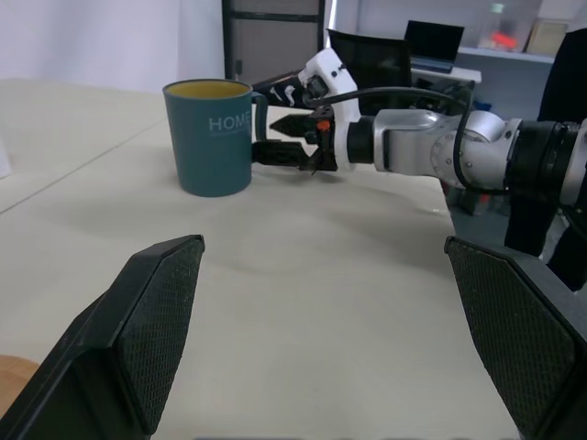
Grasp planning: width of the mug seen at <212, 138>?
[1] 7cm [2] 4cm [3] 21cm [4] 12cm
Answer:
[1] 7cm
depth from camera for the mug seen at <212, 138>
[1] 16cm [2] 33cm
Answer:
[2] 33cm
